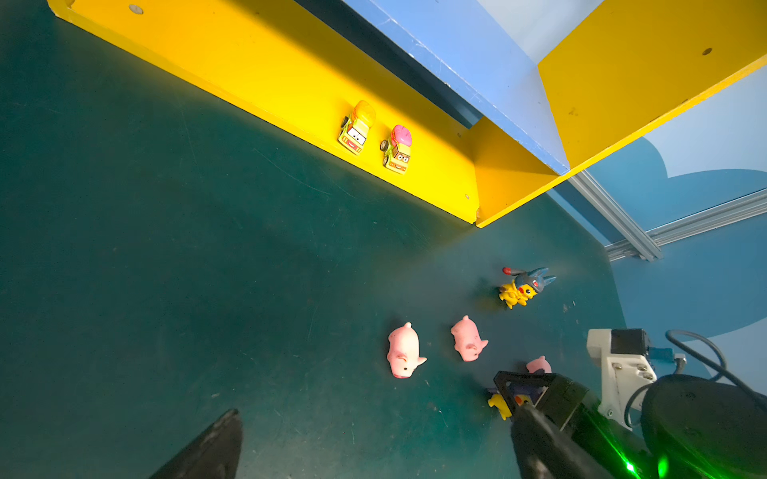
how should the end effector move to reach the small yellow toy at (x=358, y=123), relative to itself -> 2.2 centimeters to the left, 8.0 centimeters up and 26.6 centimeters forward
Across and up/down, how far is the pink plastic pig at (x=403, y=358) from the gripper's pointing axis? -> 2.3 centimeters to the right and 10.5 centimeters down
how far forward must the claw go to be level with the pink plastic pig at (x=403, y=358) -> Approximately 12.6 centimeters
